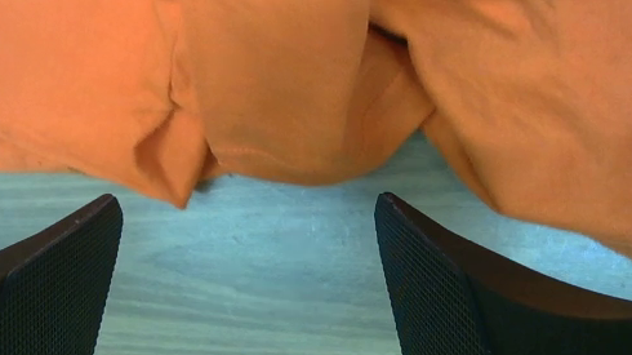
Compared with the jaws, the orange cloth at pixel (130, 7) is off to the left.
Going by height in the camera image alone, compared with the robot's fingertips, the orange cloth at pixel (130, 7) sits higher.
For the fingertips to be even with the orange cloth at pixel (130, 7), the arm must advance 0.103m.
